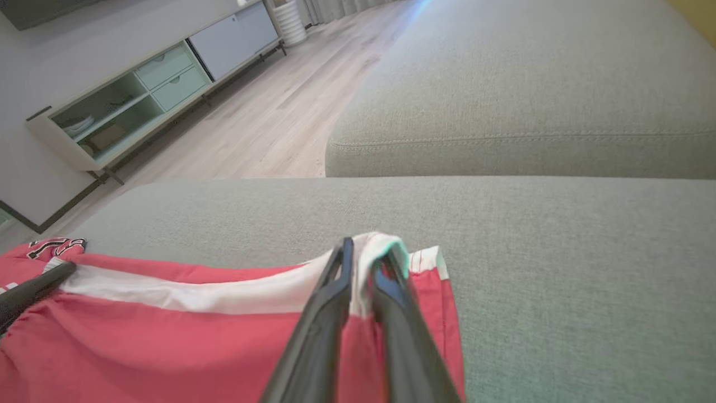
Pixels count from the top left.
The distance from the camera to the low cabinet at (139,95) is 180.6 cm.
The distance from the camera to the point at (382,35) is 222.9 cm.
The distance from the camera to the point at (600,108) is 30.5 cm.
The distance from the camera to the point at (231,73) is 229.7 cm.
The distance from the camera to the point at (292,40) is 301.7 cm.
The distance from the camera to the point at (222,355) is 13.9 cm.
